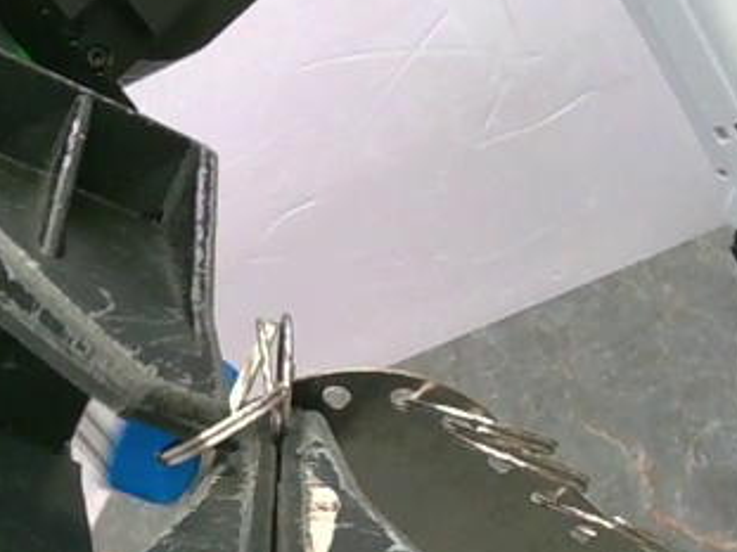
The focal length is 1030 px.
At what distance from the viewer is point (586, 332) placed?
0.826m

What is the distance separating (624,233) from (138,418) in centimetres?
81.6

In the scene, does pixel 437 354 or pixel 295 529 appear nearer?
pixel 295 529

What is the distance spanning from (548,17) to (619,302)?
0.231 metres

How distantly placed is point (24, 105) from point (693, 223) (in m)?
0.791

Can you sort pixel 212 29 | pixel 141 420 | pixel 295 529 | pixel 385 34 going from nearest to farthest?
pixel 295 529, pixel 141 420, pixel 212 29, pixel 385 34

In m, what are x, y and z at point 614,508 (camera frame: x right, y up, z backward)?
(0.152, -0.145, -0.646)

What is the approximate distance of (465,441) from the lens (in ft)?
0.528

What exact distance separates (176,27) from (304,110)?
615 millimetres

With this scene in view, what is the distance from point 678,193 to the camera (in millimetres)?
875

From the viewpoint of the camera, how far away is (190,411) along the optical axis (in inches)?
4.96

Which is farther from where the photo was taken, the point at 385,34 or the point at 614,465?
the point at 385,34

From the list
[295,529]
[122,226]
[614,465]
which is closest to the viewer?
[295,529]

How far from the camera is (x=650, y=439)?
0.681m

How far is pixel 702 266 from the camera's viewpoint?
2.655 feet

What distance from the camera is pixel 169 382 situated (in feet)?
0.411

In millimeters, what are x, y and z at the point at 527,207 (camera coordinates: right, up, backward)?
(135, 59, -902)

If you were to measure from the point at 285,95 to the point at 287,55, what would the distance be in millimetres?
36

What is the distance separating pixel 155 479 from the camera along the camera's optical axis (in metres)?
0.137

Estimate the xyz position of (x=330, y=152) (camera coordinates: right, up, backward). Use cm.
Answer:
(-3.5, 10.8, -90.3)

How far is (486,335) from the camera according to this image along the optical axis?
91.3 cm

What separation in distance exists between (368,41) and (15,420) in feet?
2.305

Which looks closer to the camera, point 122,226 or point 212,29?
point 122,226
